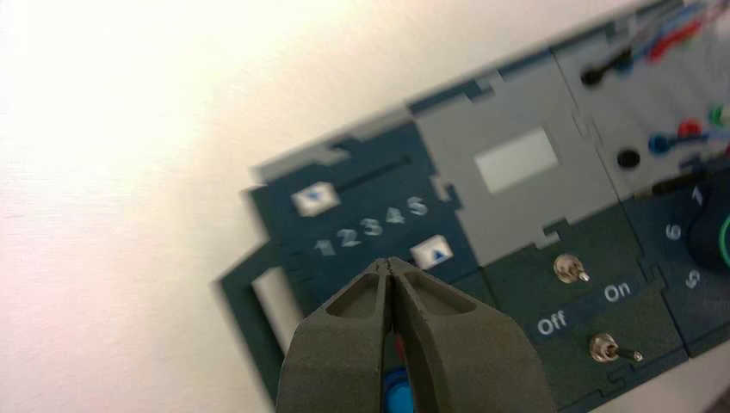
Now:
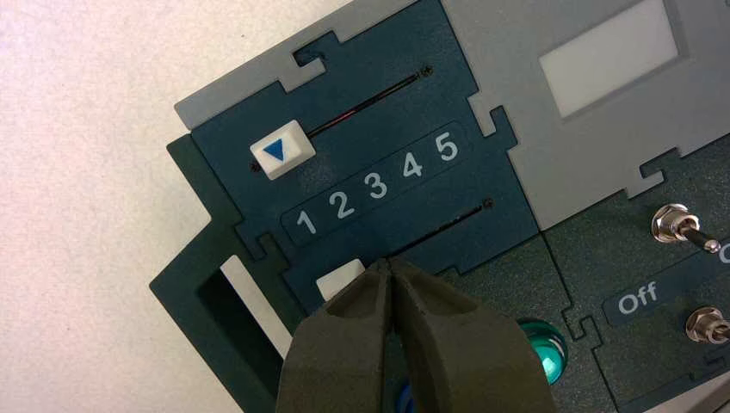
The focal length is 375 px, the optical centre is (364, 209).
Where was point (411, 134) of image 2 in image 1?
[396, 196]
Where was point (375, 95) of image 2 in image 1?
[375, 172]
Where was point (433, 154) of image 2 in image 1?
[409, 210]
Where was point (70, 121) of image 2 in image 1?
[160, 180]
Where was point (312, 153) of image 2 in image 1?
[334, 202]
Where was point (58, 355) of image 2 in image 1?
[101, 364]
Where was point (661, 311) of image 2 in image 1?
[570, 334]
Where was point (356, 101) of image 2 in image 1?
[363, 174]
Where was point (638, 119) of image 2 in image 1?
[538, 198]
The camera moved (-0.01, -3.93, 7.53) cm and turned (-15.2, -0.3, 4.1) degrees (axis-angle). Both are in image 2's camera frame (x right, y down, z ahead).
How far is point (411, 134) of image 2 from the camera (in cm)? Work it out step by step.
Match in image 1: (396, 196)
Lens distortion: small
With the camera's turn undone = (396, 196) rotated by (15.2, 0.3, -4.1) degrees = (395, 91)
Parallax in y = 91 - 134 = -43 px
Pixels from centre = 91 - 209 = -118 px
Depth = (focal length * move down - pixels from centre * move ahead) / parallax = (375 * (-3.93) - (-118) * 7.53) / (-43) = (-1473.75 - (-888.54)) / (-43) = -585.21 / (-43) = 13.6 cm
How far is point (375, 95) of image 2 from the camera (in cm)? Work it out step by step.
Match in image 1: (375, 172)
Lens distortion: small
With the camera's turn undone = (375, 172) rotated by (15.2, 0.3, -4.1) degrees = (371, 66)
Parallax in y = 66 - 95 = -29 px
Pixels from centre = 66 - 209 = -143 px
Depth = (focal length * move down - pixels from centre * move ahead) / parallax = (375 * (-3.93) - (-143) * 7.53) / (-29) = (-1473.75 - (-1076.79)) / (-29) = -396.96 / (-29) = 13.7 cm
